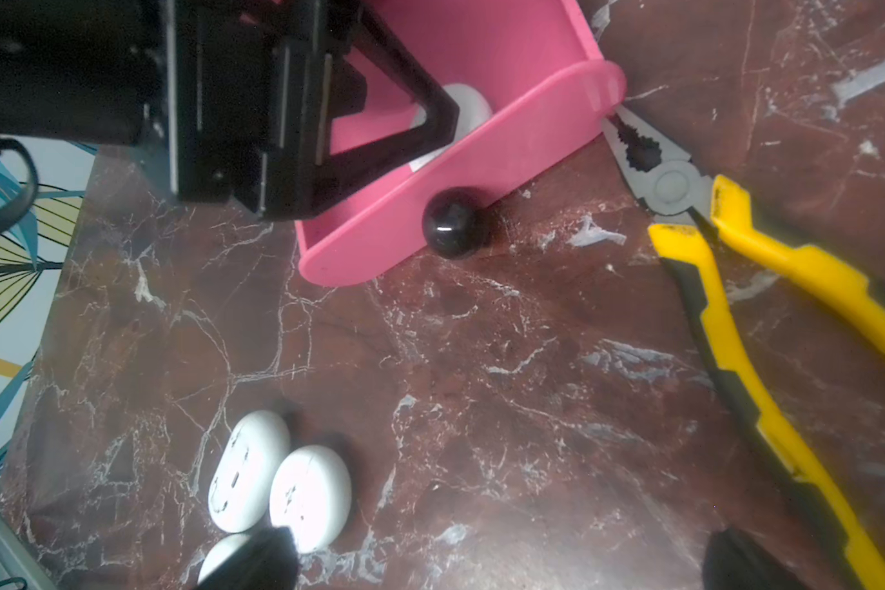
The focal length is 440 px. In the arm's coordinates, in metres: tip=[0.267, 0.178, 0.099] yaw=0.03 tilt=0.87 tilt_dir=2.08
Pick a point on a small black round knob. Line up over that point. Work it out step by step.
Small black round knob: at (452, 224)
Going straight down, the gripper lands at: (607, 500)
Gap right in the image ≈ -0.052 m
Gap up in the image ≈ 0.107 m
Image right, in the arm's axes = (cos(yaw), sin(yaw)) = (cos(0.03), sin(0.03)) = (1.000, 0.030)
Image up, in the arm's axes = (-sin(yaw), cos(yaw)) = (-0.030, 1.000)
Move = gap right · image right + gap up · image up = -0.052 · (1.000, 0.030) + 0.107 · (-0.030, 1.000) = (-0.055, 0.105) m
New position = tip + move = (0.267, 0.178) + (-0.055, 0.105) = (0.212, 0.283) m
Distance to move = √((-0.055)² + 0.105²) = 0.119 m
Already lined up (within 0.02 m)? 0.119 ≥ 0.02, so no
